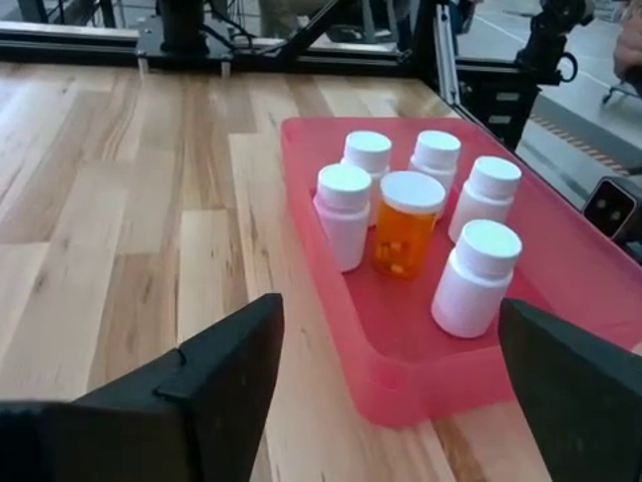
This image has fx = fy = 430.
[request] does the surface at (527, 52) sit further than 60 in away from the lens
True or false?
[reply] false
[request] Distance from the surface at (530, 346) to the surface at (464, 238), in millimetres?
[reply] It comes to 169 mm.
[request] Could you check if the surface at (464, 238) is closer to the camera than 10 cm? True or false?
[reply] false
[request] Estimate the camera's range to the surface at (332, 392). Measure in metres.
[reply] Somewhere near 0.244 m.
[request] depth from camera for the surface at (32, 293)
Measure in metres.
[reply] Estimated at 0.285 m.
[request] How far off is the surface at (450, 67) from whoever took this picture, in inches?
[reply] 25.4 in, roughly.
